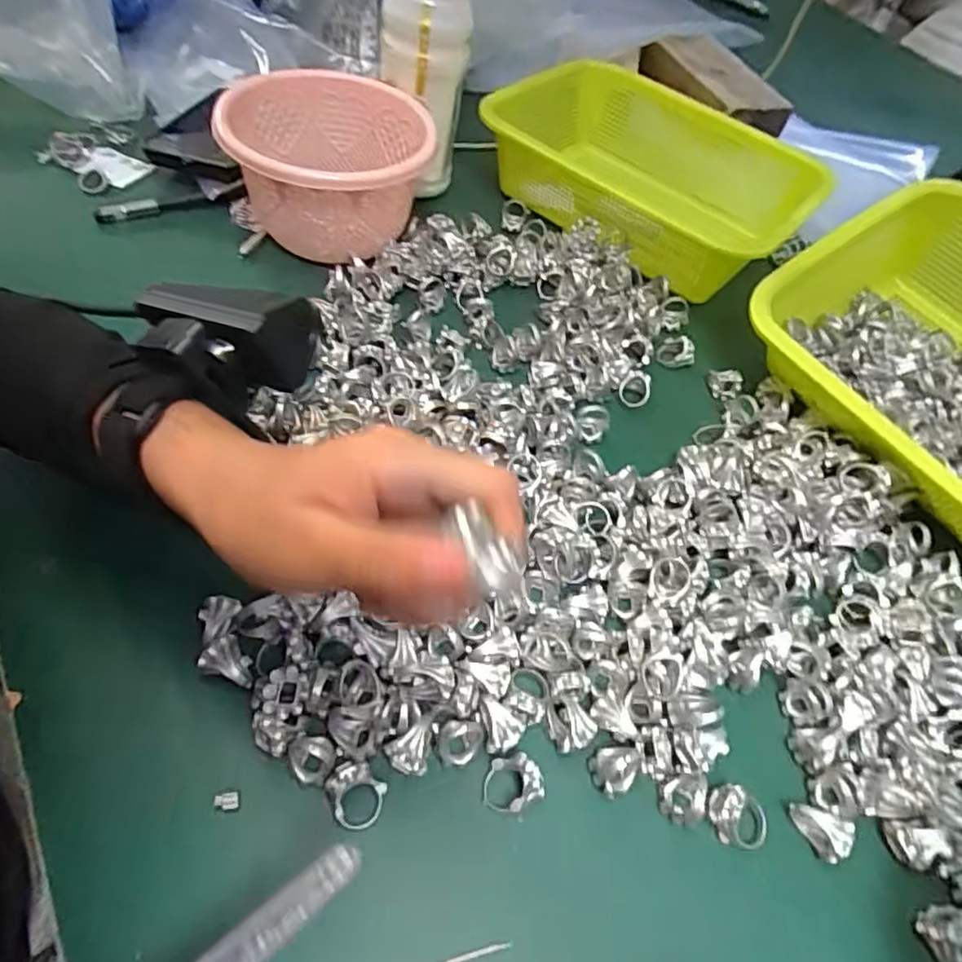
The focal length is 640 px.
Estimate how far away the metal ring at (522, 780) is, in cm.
28.0
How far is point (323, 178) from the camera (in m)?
0.42
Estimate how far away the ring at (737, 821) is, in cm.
28.6
